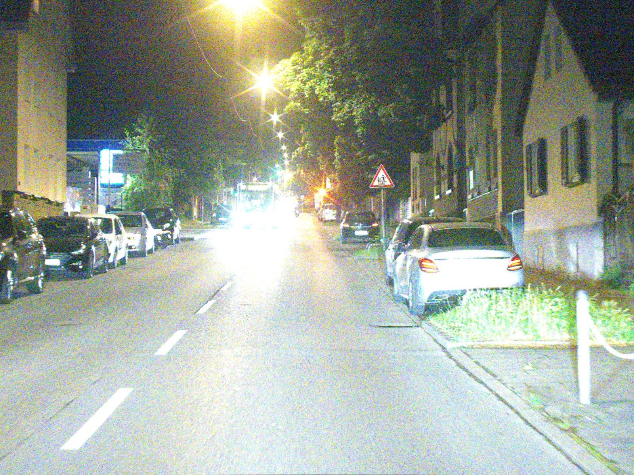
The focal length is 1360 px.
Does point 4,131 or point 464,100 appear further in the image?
point 464,100

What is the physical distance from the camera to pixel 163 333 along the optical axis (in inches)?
700

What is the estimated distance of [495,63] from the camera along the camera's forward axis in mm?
43028

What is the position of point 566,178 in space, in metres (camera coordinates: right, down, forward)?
(5.76, -1.35, 31.33)

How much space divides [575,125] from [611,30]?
229 cm

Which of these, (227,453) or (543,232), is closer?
(227,453)

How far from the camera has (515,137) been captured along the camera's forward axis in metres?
38.8

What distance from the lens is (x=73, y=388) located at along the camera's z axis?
12.2 m

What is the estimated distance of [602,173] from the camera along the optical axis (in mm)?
27585

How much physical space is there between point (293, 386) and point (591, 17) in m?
19.3

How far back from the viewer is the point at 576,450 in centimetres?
892

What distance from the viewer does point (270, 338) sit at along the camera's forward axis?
1732 cm

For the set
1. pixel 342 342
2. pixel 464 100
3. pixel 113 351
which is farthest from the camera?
pixel 464 100

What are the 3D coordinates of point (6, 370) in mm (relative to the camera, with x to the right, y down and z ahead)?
(-3143, 1338, 13751)

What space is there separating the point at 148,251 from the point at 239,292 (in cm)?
1873

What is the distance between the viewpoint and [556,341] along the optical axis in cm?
1577

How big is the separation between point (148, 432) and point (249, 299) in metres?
14.9

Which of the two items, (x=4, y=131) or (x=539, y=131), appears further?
(x=4, y=131)

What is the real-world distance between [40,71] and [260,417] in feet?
120

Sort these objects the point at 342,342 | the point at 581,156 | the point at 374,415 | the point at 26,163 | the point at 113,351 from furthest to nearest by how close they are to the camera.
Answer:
1. the point at 26,163
2. the point at 581,156
3. the point at 342,342
4. the point at 113,351
5. the point at 374,415

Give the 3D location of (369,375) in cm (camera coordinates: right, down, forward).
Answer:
(52, 136, 1347)

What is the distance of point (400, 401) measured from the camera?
11.5m

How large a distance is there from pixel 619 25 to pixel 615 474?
885 inches
